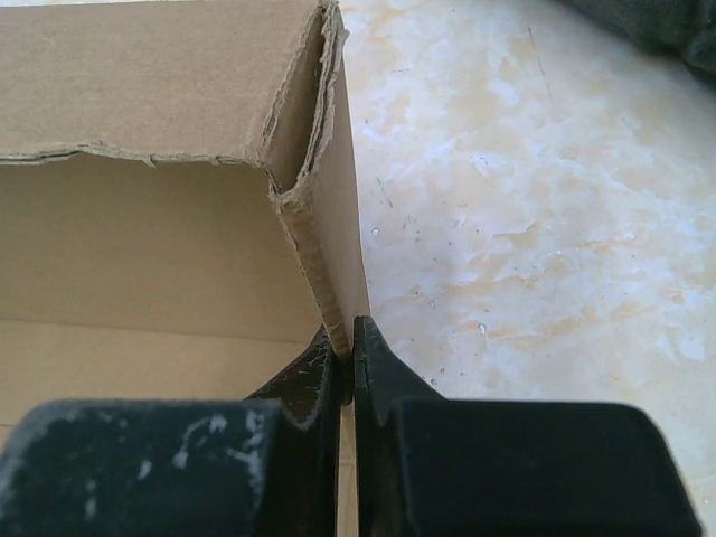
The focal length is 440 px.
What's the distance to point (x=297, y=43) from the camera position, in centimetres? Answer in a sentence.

Point (x=297, y=43) sits 8.3 centimetres from the camera.

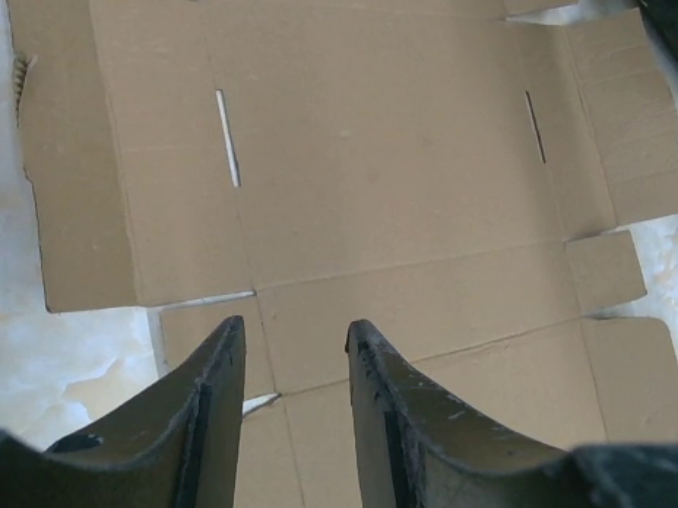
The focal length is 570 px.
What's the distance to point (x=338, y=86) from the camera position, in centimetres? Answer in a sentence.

Point (x=338, y=86) sits 37.4 centimetres from the camera.

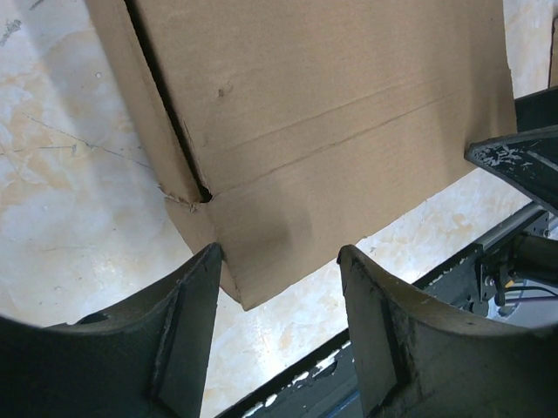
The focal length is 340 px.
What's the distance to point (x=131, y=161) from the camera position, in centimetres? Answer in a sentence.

Point (x=131, y=161) sits 18.8 centimetres from the camera.

